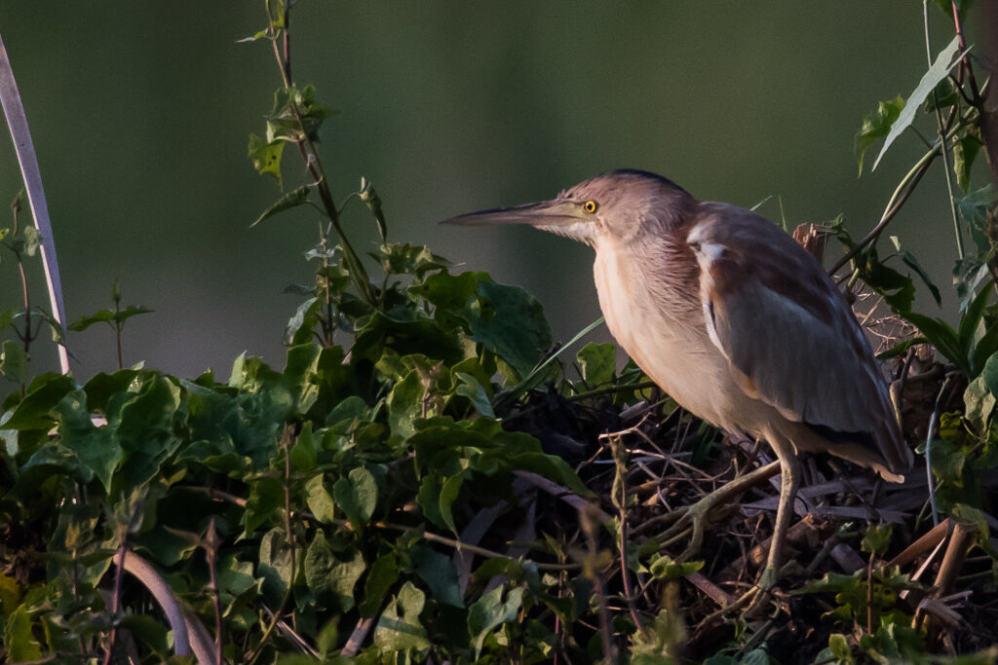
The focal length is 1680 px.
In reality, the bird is 9 centimeters wide.
